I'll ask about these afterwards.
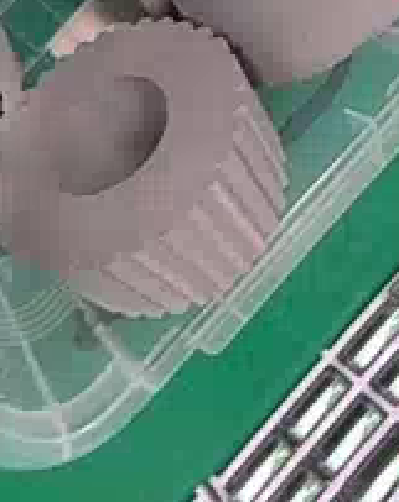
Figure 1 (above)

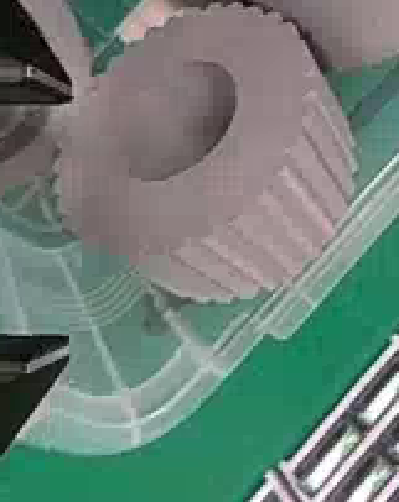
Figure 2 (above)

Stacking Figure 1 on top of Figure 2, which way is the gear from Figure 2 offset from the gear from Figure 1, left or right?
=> right
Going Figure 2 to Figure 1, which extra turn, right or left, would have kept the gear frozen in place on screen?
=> left
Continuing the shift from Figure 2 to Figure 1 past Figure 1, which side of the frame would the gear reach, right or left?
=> left
